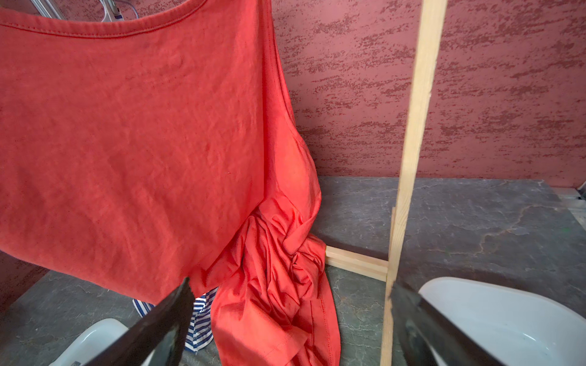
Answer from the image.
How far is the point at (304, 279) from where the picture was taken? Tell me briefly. Approximately 13.4 in.
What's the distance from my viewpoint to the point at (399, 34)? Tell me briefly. I'd say 13.7 in.
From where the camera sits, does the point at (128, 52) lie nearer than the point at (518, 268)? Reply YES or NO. YES
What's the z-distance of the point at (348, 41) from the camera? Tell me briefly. 14.8 in or so.
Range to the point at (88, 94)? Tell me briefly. Estimated at 7.1 in.
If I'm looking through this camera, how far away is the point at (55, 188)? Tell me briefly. It's roughly 7.3 in from the lens.
